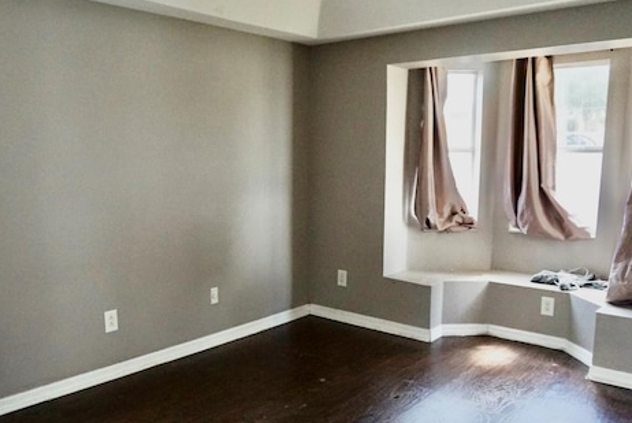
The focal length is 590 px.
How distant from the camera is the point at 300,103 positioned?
482 centimetres

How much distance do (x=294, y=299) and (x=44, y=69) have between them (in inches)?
105

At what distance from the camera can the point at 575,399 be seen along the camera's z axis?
11.2ft

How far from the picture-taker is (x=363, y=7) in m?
4.26

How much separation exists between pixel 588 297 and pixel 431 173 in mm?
1425

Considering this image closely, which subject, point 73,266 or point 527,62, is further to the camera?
point 527,62

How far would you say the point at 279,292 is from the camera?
475 centimetres

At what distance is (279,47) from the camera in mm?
4562

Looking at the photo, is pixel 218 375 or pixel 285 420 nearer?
pixel 285 420

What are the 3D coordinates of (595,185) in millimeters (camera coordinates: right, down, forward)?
(2029, -184, 4483)

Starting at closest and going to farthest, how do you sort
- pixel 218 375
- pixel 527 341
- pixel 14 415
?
1. pixel 14 415
2. pixel 218 375
3. pixel 527 341

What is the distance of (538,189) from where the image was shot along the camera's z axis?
179 inches

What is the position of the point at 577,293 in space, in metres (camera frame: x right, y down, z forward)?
(1.78, 0.56, 4.14)

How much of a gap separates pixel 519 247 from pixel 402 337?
1.20m

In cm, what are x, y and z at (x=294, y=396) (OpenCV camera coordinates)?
(-12, 106, 335)

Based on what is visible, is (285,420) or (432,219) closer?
(285,420)

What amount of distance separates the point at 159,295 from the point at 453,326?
7.26 feet

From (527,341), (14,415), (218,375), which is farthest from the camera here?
(527,341)

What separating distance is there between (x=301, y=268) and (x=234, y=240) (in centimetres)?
86

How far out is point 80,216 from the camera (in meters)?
3.30

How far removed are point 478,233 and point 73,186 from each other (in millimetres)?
3151

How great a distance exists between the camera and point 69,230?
3.26m

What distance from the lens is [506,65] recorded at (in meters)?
4.70
